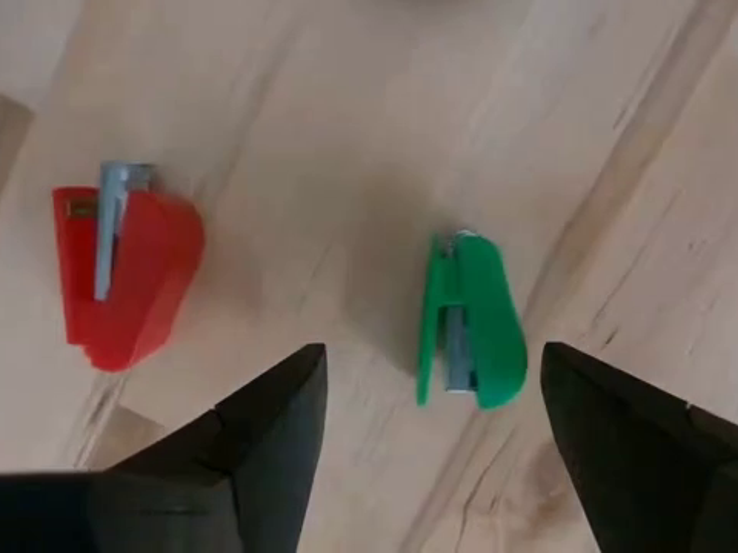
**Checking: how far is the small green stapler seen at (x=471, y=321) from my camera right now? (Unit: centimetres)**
10.8 centimetres

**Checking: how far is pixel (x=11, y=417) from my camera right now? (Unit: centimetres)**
13.5 centimetres

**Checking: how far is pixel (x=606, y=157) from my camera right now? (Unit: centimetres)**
12.1 centimetres

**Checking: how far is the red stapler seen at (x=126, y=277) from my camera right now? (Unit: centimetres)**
11.2 centimetres

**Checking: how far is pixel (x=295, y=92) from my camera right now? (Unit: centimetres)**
12.0 centimetres

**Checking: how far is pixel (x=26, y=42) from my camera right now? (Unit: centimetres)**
12.0 centimetres

